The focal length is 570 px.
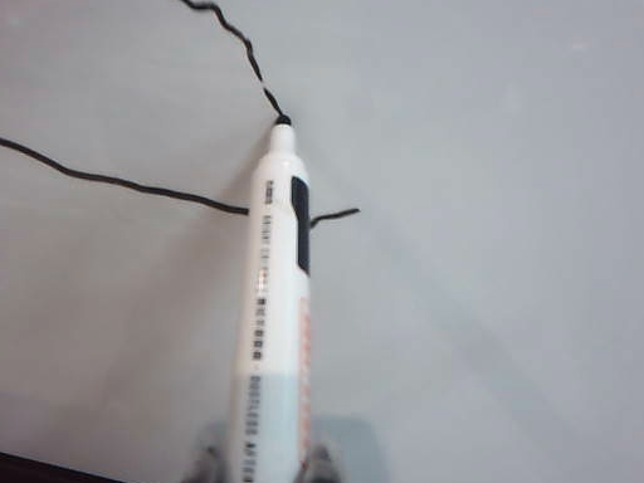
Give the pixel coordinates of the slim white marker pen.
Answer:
[273,313]

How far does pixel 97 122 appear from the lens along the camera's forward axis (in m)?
0.18

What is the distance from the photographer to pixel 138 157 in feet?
0.61

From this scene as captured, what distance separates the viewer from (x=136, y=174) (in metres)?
0.19

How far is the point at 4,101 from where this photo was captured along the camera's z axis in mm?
182

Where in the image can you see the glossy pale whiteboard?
(512, 189)

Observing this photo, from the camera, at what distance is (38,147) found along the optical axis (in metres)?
0.19

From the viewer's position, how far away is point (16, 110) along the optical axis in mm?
183

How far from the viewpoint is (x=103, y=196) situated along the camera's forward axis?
19.6 cm

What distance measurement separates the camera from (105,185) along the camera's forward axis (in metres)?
0.19
